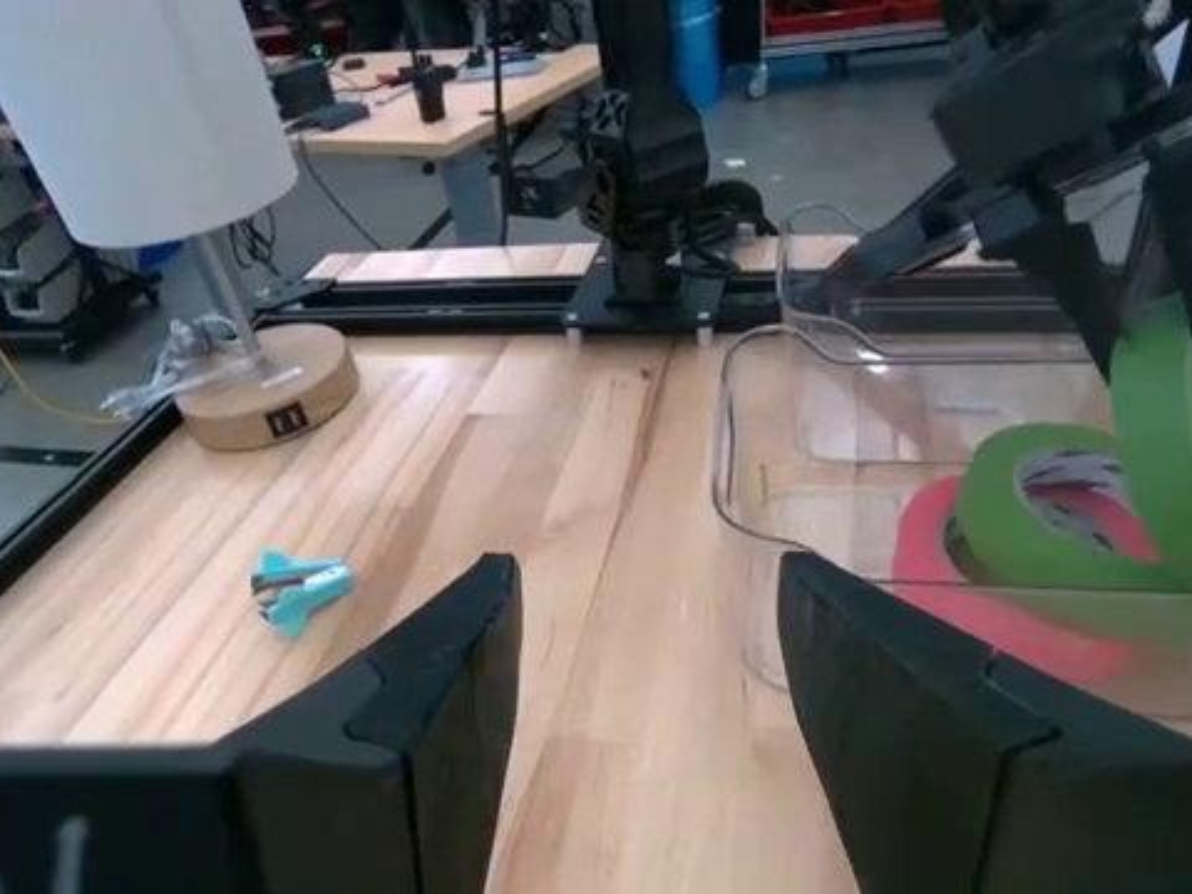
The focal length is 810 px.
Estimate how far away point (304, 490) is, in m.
0.56
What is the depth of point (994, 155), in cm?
28.0
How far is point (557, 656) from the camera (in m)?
0.42
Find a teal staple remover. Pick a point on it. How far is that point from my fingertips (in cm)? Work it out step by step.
Where the fingertips would meet: at (657, 595), depth ≈ 11.0 cm
Teal staple remover: at (296, 587), depth ≈ 46.9 cm
Ahead = object depth - fingertip depth = 46.9 - 11.0 = 35.9 cm
Right of the fingertips ≈ -17.7 cm
Down from the fingertips ≈ 5.8 cm
Total distance = sqrt(ahead^2 + right^2 + down^2) = sqrt(35.9^2 + (-17.7)^2 + 5.8^2) = 40.4 cm
